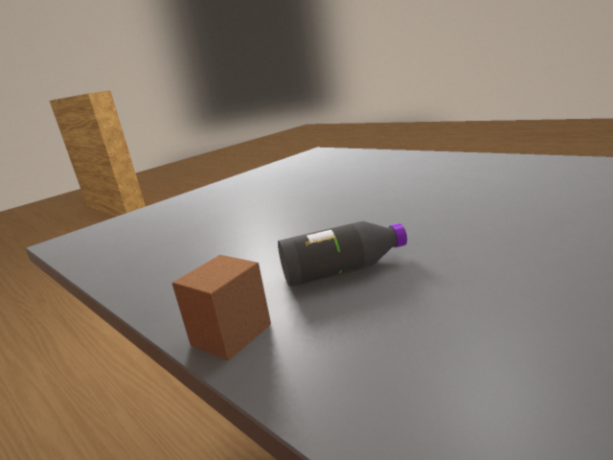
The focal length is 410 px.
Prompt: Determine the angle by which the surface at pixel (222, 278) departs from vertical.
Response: Approximately 89 degrees

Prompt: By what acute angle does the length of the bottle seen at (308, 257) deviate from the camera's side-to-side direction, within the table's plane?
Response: Approximately 15 degrees

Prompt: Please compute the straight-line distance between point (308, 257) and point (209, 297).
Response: Approximately 15.0cm

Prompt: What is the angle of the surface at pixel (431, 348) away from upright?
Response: Approximately 90 degrees

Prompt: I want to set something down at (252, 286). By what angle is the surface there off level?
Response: Approximately 90 degrees

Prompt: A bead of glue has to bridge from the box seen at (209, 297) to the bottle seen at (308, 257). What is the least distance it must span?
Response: Approximately 5.9cm

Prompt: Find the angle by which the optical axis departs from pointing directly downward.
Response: Approximately 69 degrees

